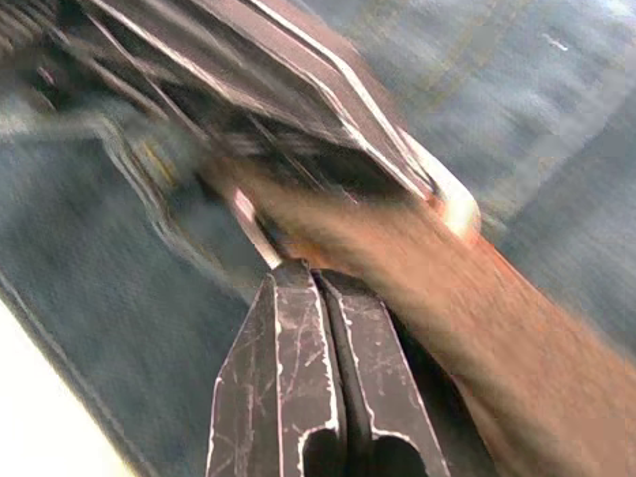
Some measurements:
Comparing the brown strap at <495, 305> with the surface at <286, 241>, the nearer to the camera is the brown strap at <495, 305>.
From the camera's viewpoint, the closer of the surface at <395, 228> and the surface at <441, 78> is the surface at <395, 228>.
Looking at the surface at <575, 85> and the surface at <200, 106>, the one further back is the surface at <575, 85>.
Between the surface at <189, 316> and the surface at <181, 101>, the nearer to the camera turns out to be the surface at <181, 101>.
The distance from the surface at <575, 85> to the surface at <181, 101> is 10.7cm.
